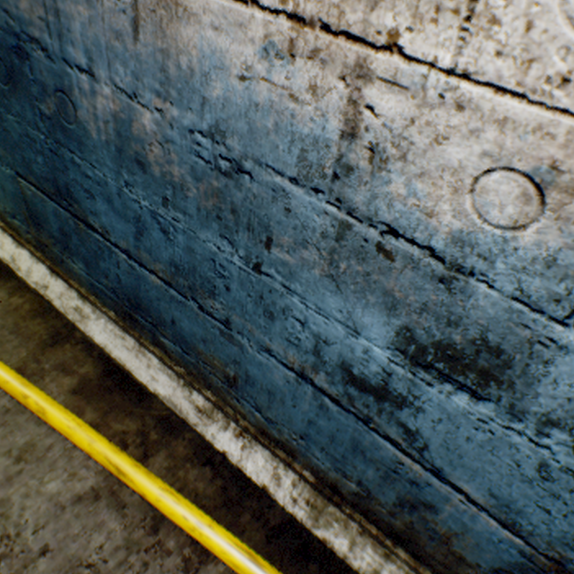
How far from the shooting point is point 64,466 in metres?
1.92

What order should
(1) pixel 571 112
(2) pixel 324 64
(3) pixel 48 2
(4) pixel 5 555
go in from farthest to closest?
1. (4) pixel 5 555
2. (3) pixel 48 2
3. (2) pixel 324 64
4. (1) pixel 571 112

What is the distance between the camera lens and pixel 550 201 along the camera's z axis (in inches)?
32.9

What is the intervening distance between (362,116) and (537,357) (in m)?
0.55

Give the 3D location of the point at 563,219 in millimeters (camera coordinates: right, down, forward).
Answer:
(424, -109, 842)

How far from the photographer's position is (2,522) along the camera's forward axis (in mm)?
1771

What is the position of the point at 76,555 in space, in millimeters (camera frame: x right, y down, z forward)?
(-692, 860, 1741)

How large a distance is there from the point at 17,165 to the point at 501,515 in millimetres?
2026

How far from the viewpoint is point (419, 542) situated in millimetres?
1648

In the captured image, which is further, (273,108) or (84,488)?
(84,488)

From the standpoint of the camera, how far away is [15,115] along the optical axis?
1792mm

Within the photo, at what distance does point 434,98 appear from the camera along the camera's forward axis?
847 mm

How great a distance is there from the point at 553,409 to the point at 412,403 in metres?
0.32

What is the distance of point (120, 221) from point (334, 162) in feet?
3.14

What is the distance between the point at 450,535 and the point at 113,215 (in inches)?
54.8

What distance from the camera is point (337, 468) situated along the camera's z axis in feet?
5.63

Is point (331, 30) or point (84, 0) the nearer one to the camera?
point (331, 30)

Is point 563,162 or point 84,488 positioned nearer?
point 563,162

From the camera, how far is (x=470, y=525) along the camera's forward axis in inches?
56.9

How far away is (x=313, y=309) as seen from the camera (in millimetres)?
1349

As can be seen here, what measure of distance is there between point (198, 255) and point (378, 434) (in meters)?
0.70

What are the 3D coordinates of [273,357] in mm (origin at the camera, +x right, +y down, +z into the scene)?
(-46, 201, 1591)

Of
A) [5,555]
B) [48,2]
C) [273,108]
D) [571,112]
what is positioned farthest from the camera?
[5,555]
